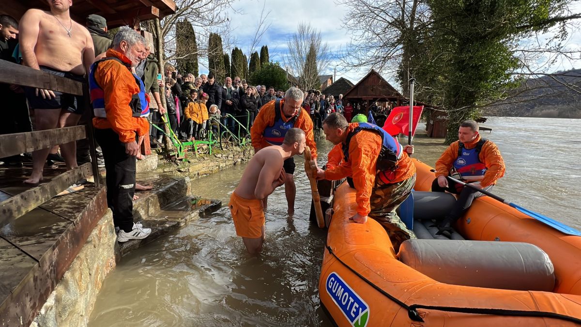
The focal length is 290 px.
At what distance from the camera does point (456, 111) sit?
11.6 metres

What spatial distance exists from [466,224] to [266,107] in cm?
318

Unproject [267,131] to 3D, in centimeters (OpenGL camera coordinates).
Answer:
(-35, 49, -444)

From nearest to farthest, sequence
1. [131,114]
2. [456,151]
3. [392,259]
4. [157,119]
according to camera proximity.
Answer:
[392,259] → [131,114] → [456,151] → [157,119]

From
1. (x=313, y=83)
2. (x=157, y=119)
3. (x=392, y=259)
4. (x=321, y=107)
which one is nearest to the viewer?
(x=392, y=259)

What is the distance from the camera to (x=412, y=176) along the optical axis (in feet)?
11.1

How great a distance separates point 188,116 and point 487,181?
718 centimetres

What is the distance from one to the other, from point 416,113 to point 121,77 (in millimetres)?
6274

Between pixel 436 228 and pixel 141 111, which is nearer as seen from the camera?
pixel 141 111

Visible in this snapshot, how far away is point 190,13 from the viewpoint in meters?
8.91

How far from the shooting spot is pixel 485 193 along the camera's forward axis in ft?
11.4

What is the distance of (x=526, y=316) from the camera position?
59.0 inches

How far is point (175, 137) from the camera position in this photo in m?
7.14

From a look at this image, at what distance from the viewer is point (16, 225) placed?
205cm

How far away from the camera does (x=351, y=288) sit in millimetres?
2113

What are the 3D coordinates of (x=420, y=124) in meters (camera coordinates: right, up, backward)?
(16.38, 4.96, -36.47)

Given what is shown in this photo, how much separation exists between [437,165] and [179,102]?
699 cm

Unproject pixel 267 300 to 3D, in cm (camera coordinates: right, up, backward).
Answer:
(-23, -135, -285)

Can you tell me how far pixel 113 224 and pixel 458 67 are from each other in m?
12.1

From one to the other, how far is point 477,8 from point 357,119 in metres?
7.42

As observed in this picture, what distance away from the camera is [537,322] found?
1.46 meters

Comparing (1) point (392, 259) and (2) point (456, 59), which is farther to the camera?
(2) point (456, 59)

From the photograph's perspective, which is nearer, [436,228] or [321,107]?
[436,228]
